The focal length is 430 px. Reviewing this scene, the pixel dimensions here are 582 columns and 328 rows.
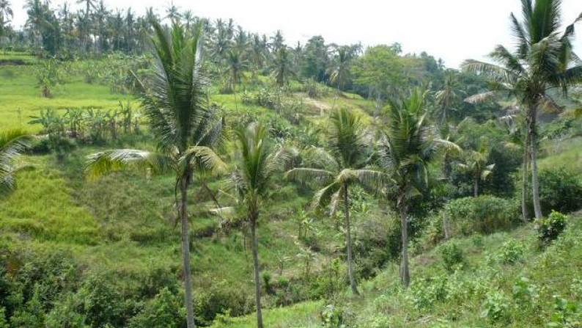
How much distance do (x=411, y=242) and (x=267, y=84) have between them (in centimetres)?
4087

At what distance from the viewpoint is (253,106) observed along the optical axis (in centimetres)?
5119

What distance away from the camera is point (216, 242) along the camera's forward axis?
26.2 m

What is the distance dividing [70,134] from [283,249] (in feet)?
54.6

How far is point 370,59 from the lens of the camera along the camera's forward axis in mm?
54438

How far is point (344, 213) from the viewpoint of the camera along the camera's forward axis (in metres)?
28.9

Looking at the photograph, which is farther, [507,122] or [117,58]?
[117,58]

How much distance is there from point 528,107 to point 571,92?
131 inches

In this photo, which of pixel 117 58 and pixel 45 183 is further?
pixel 117 58

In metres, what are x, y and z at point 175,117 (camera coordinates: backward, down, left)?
(-11.33, -1.21, 3.01)

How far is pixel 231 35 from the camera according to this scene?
7381 centimetres

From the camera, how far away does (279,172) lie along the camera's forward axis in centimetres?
3528

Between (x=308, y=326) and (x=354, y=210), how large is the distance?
21.9 meters

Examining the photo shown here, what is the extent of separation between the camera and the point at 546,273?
7934 mm

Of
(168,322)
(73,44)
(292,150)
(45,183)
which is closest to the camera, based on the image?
(292,150)

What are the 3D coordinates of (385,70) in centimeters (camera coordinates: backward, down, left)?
(-5438, -1176, -1190)

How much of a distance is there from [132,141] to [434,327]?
2905 centimetres

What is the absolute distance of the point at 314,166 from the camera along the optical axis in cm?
2814

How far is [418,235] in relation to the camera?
22.2 metres

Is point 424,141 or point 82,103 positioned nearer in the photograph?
point 424,141

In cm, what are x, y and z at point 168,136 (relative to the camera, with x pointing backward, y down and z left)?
(-1145, -74, 324)

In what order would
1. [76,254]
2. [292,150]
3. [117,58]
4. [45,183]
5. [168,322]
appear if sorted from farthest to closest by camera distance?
[117,58], [45,183], [76,254], [168,322], [292,150]

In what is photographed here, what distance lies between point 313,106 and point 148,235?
37.2 m
